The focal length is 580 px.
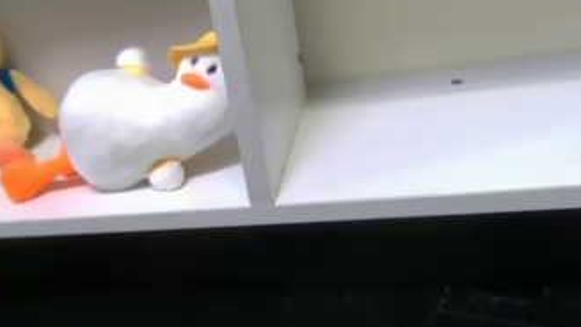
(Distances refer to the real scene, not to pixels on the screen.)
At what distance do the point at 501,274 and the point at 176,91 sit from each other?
0.22 meters

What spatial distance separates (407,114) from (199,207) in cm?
16.3

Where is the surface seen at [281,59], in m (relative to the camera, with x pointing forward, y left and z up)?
(0.382, 0.007, 0.067)

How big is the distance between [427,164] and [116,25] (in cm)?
27.0

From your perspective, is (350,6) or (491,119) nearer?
(491,119)

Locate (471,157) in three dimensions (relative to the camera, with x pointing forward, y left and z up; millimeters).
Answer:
(341, -99, 3)

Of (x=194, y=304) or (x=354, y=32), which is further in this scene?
(x=354, y=32)

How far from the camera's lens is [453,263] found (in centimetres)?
38.3

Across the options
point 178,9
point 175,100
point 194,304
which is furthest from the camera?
point 178,9

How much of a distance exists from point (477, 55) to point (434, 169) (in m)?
0.18

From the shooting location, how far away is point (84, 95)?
1.130 feet

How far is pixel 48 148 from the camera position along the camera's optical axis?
436 mm

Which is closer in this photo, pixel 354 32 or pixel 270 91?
pixel 270 91

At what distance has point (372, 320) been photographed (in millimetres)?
346

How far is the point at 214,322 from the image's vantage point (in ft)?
1.19

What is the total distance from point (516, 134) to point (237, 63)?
0.18m

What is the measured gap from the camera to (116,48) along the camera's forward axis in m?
0.47

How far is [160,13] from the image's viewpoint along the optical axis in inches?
17.85

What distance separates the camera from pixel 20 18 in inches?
18.18

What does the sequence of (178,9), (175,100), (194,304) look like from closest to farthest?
(175,100)
(194,304)
(178,9)

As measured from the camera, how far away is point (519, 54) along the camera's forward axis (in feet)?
1.56

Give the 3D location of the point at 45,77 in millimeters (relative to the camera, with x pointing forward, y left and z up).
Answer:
(481, 211, 75)

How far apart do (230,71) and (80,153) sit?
12.2 cm
